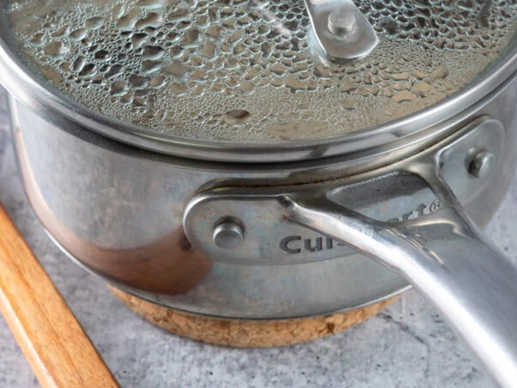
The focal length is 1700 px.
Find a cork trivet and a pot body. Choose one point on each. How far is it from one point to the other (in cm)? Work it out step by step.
Cork trivet: at (247, 329), depth ≈ 61.5 cm
Pot body: at (191, 277), depth ≈ 56.7 cm
Gap in the image plane ≈ 2.9 cm
Depth gap = 61.5 − 56.7 = 4.8 cm
Total distance = √(gap in the image plane² + depth gap²) = √(2.9² + 4.8²) = 5.6 cm
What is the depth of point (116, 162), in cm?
54.2
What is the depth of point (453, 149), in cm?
55.0
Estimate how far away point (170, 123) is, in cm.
52.8
